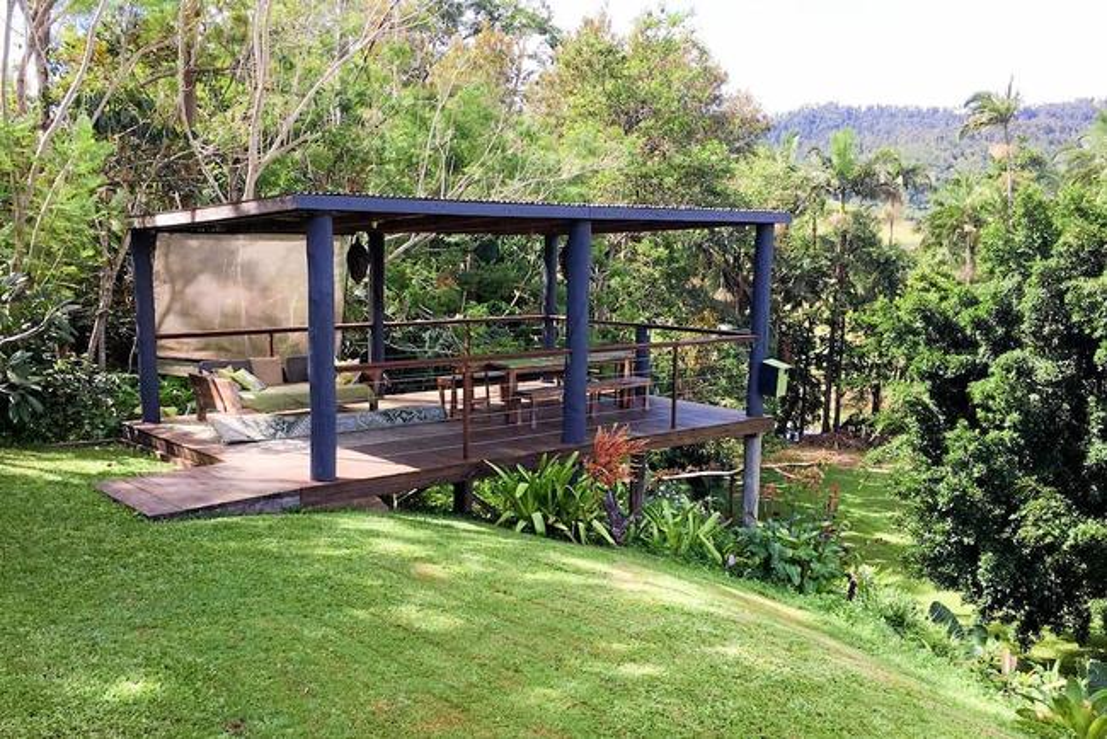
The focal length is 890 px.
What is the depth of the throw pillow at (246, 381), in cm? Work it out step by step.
Edge pixels: (231, 369), (261, 391)
True size ~ 37.6 cm
Size in pixels = sqrt((261 - 231)**2 + (391 - 369)**2) = 37 px
Distance = focal length * true size / size in pixels = 890 * 37.6 / 37 = 904.4 cm
